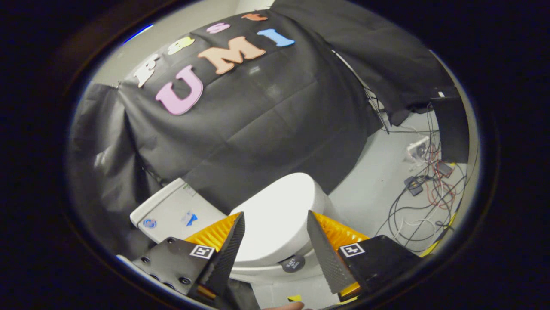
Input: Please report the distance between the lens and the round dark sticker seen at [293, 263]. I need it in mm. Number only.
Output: 165
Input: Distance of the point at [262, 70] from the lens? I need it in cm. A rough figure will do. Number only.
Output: 63
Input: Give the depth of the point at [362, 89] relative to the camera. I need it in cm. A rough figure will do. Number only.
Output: 80
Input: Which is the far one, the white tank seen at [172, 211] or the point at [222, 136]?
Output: point at [222, 136]
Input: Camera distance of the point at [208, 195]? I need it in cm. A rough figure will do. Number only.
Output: 72
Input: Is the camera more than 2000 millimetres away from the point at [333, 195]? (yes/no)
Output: no
